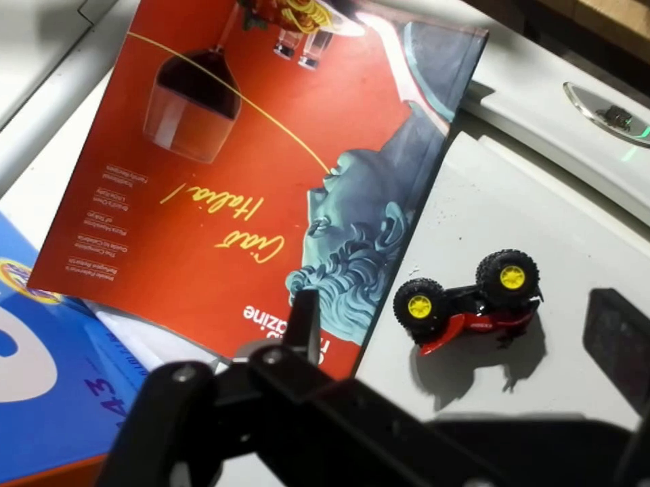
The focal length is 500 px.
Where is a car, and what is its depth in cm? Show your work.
Position in the image: (472, 307)
Edge pixels: (406, 329), (538, 285)
Size in the image = sqrt((538 - 406)^2 + (329 - 285)^2) = 139 px
Actual size: about 7.5 cm
Distance from the camera = focal length * actual size / size in the image = 500 * 7.5 / 139 = 27.0 cm
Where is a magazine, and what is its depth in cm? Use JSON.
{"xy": [264, 170], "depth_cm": 35.7}
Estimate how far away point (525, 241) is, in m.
0.32
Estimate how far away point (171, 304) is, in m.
0.35
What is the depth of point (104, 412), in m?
0.27
